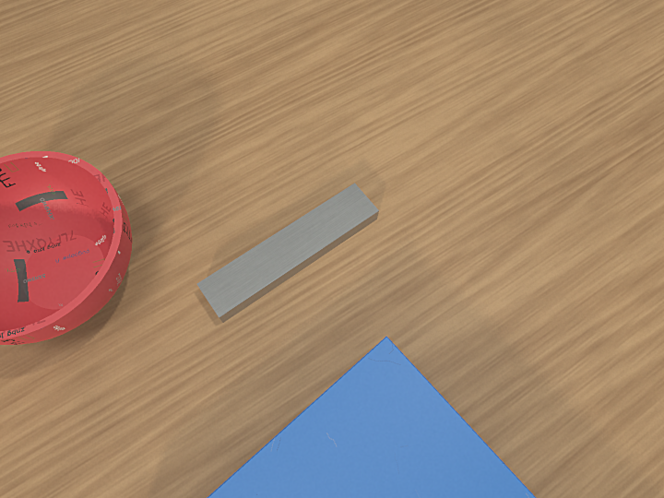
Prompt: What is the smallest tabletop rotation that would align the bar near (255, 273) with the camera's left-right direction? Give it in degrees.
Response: 37 degrees.

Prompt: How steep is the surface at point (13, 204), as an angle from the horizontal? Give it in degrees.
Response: 62 degrees.

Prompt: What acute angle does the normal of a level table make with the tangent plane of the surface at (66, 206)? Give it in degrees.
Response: 42 degrees.

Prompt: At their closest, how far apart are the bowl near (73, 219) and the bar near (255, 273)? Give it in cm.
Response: 3cm.

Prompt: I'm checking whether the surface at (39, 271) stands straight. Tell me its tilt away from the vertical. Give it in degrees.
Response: 90 degrees.

